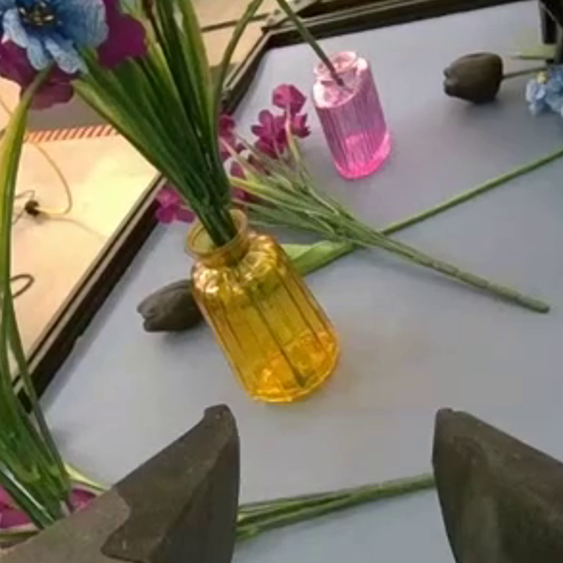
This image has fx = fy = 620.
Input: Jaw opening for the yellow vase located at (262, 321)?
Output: Somewhere near 0.056 m.
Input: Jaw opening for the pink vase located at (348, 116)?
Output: Somewhere near 0.049 m.
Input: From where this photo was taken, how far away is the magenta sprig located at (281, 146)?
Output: 0.521 m, roughly.
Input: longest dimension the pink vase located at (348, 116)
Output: around 0.093 m
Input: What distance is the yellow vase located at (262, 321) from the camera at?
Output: 0.332 m or so.
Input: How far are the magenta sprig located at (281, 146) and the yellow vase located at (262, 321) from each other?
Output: Approximately 0.240 m.
